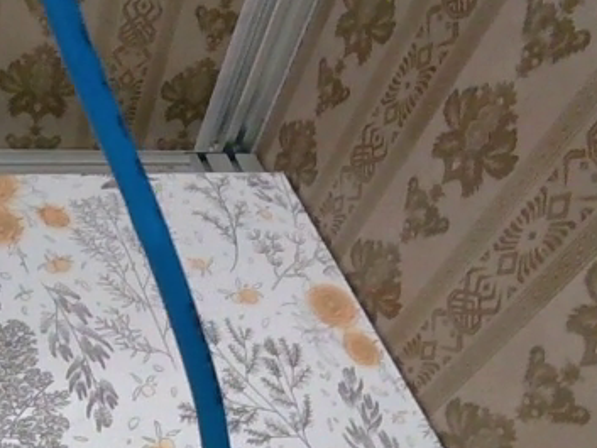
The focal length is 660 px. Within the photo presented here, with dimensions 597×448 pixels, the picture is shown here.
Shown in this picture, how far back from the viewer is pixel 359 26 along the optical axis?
1.668ft

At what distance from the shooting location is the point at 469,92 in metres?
0.424

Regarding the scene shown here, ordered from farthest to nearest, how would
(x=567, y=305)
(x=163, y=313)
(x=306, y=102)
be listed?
(x=306, y=102) > (x=163, y=313) > (x=567, y=305)

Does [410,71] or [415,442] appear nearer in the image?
[415,442]

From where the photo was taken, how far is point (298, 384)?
0.431 metres

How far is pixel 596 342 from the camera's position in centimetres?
35.6

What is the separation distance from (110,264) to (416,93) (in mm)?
237

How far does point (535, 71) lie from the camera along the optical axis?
15.14 inches

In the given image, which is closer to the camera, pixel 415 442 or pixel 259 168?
pixel 415 442

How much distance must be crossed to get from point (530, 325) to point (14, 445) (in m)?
0.294

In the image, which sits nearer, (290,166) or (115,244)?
(115,244)

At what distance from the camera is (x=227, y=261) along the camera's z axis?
0.489m

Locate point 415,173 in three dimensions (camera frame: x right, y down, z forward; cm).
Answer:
(7.8, -3.4, 46.4)

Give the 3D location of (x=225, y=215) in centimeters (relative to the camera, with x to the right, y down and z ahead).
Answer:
(-5.9, -0.6, 52.5)

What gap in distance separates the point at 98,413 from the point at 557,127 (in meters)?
0.297

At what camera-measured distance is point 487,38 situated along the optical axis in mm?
411

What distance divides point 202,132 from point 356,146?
0.599 ft

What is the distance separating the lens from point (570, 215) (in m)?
0.368

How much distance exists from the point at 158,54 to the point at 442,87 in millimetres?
247

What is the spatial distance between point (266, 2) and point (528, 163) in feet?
0.886

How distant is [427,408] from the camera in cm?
45.7

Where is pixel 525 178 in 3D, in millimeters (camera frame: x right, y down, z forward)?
(127, -25, 390)

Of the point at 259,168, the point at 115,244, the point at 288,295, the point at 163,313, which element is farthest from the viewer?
the point at 259,168
